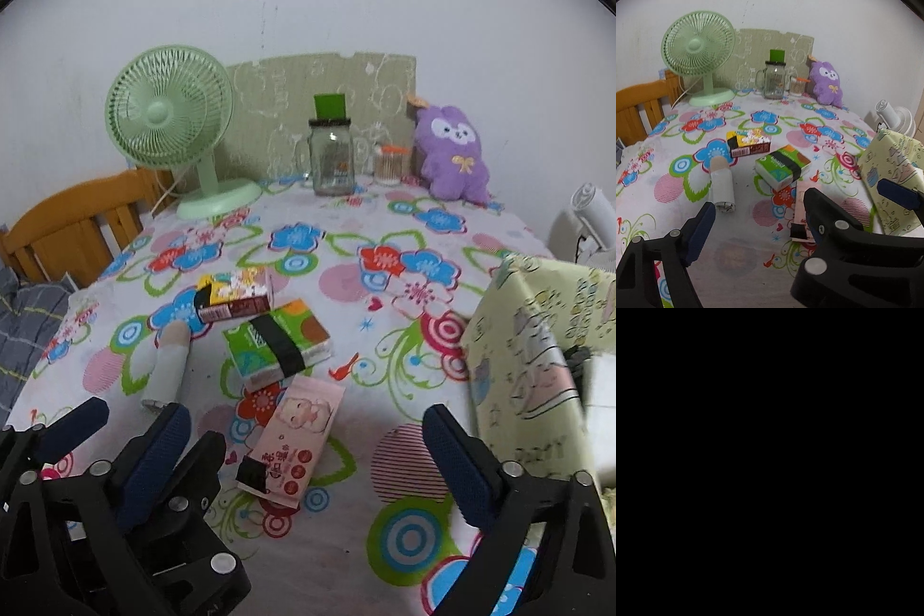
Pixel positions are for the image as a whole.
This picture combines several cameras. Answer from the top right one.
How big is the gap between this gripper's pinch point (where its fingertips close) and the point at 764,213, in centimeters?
5.5

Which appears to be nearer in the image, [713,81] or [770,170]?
[770,170]

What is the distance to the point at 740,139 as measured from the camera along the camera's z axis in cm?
25.0

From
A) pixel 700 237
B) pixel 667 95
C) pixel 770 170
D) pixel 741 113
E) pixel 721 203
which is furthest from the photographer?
pixel 667 95

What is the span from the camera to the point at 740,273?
111 millimetres

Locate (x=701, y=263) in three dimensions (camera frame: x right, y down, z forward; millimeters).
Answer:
(-73, 118, 113)

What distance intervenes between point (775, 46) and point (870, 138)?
0.500 meters

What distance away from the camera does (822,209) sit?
0.076m

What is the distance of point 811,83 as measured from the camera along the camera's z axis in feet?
1.848

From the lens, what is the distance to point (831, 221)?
0.208ft

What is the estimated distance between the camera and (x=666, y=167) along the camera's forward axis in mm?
213

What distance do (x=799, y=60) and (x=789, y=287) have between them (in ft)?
2.336

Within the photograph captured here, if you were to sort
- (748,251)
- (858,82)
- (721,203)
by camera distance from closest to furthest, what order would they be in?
(748,251) < (721,203) < (858,82)

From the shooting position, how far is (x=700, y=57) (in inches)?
11.75

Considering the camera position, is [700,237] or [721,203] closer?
[700,237]

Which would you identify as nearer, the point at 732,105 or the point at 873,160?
the point at 873,160

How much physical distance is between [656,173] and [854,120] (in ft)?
1.940

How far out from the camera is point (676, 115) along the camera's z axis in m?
0.380

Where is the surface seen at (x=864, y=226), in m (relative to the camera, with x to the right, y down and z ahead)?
(0.141, 0.101, 0.161)

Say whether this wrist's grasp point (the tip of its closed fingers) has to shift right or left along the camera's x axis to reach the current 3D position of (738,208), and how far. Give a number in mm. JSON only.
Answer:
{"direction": "left", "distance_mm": 31}

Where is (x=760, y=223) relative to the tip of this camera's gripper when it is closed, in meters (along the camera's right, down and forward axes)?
(-0.001, 0.039, 0.035)

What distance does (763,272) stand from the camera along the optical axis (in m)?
0.116

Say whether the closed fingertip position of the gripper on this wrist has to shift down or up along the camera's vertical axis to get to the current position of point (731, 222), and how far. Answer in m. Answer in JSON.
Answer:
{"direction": "down", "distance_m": 0.038}

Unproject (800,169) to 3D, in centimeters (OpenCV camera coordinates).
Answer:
(4.5, 2.2, 20.9)

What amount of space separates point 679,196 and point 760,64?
578 mm

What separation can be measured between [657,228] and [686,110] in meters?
0.385

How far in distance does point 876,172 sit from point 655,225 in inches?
13.38
